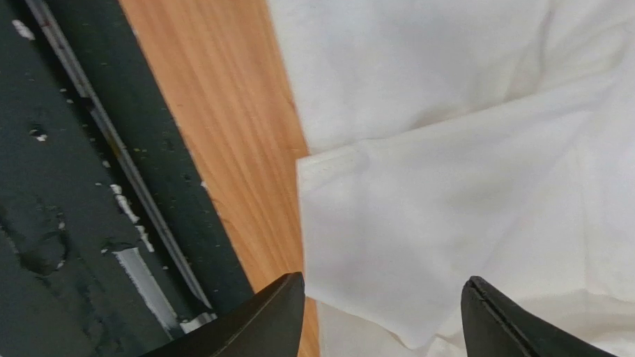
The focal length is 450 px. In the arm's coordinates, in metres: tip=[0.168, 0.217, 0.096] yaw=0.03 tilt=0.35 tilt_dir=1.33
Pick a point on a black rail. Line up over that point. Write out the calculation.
Black rail: pixel (47, 190)
Where the gripper would land: (366, 181)
Error right in the picture ~ -0.151 m
Error up in the picture ~ 0.001 m
Picture right, in the arm's axes = (cos(yaw), sin(yaw)) = (cos(0.03), sin(0.03)) = (1.000, 0.030)
Picture up, in the arm's axes = (-sin(yaw), cos(yaw)) = (-0.030, 1.000)
Move = error right * picture right + error up * picture up = -0.151 * (1.000, 0.030) + 0.001 * (-0.030, 1.000) = (-0.151, -0.004) m
New position = tip + move = (0.168, 0.217) + (-0.151, -0.004) = (0.017, 0.213) m
Length of the move = sqrt((-0.151)**2 + (-0.004)**2) = 0.151 m
Already lined up (within 0.02 m)? 0.151 >= 0.02, so no
